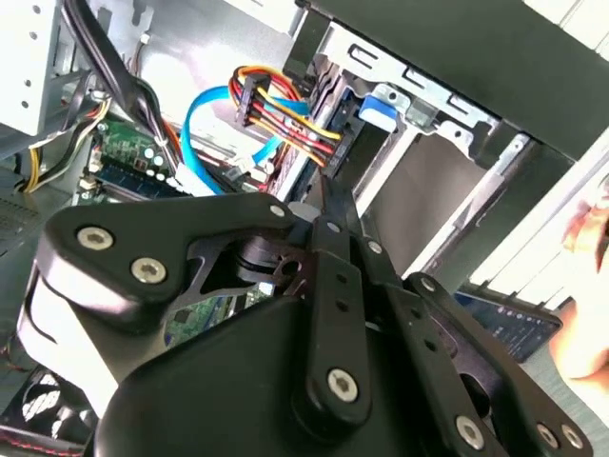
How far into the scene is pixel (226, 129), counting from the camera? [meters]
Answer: 0.331 m
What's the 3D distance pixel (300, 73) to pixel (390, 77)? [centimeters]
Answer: 3.6 cm
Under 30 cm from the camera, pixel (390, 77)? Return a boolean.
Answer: true
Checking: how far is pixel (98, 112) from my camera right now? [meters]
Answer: 0.289 m
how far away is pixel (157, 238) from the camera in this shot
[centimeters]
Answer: 7.9 cm
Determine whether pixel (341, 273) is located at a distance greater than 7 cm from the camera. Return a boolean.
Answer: true
